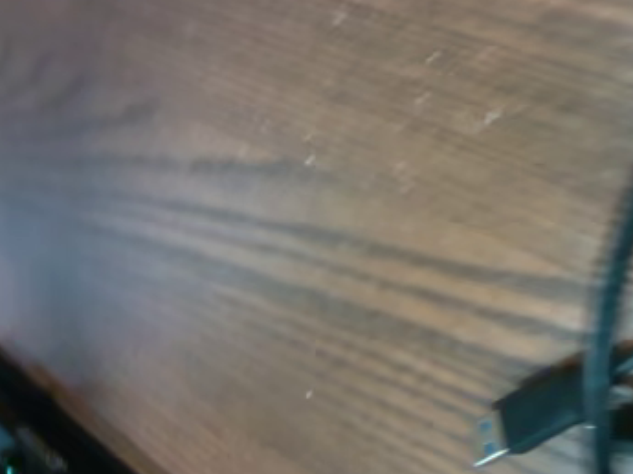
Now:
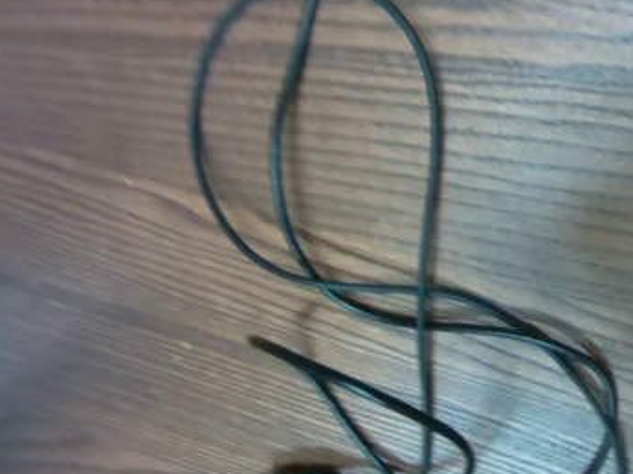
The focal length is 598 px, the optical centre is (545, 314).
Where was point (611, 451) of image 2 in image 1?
out of view
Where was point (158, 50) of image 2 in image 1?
out of view
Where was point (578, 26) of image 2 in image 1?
out of view
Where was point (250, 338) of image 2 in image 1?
out of view
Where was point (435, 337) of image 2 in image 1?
out of view
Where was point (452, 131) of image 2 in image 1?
out of view
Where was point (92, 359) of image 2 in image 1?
out of view
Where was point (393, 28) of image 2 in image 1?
out of view
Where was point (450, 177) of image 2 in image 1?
out of view
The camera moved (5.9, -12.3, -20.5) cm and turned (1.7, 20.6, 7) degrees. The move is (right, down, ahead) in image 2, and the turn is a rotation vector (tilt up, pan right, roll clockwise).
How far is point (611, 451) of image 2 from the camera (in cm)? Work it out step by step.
Same point in image 1: out of view, so can't triangulate
Depth ≈ 29.9 cm
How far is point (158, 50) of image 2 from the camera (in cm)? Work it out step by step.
Same point in image 1: out of view, so can't triangulate
Depth ≈ 27.7 cm
